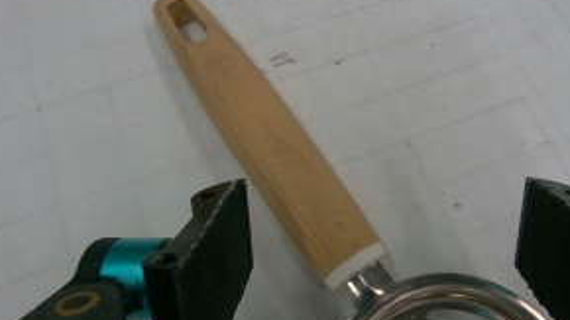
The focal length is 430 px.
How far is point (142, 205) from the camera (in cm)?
14.1
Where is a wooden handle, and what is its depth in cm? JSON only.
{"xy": [285, 165], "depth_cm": 12.7}
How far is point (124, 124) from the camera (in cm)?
15.0
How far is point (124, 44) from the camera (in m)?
0.160
